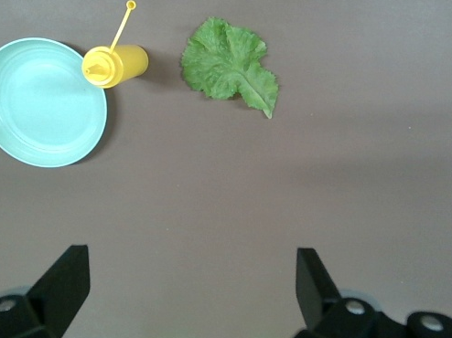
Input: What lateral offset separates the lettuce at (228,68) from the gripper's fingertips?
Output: 28 mm to the right
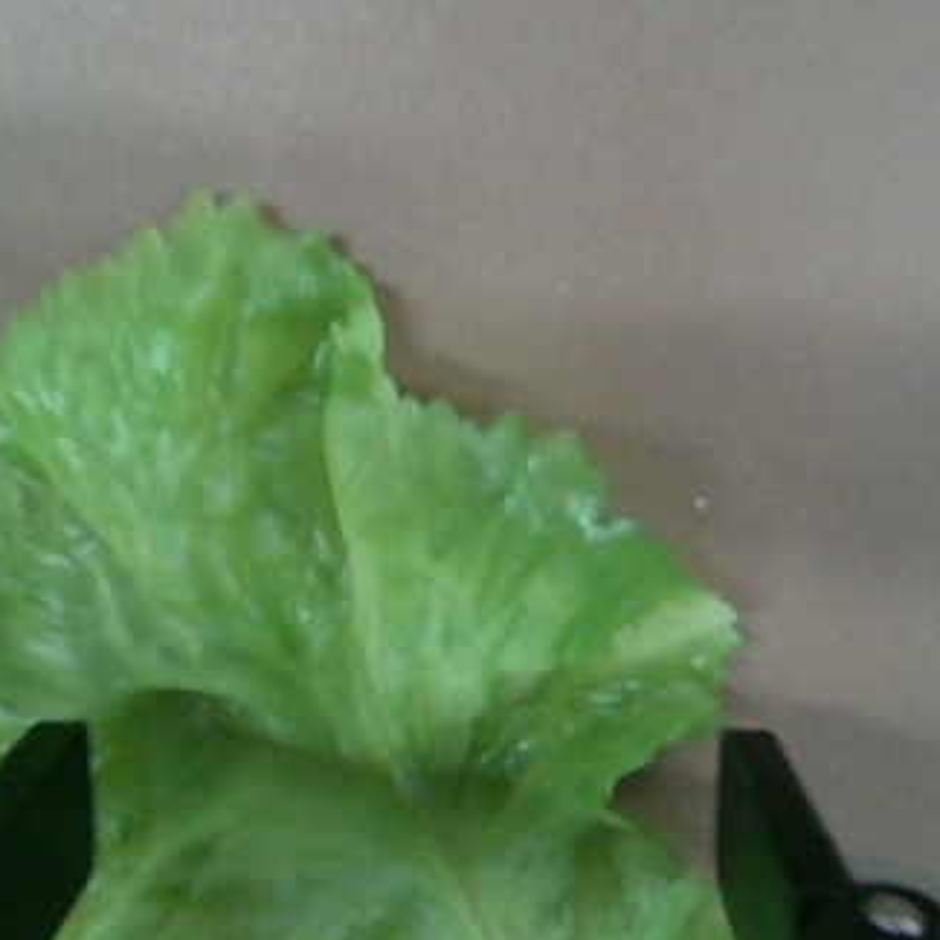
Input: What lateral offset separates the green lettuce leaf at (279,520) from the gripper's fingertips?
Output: 17 mm to the left
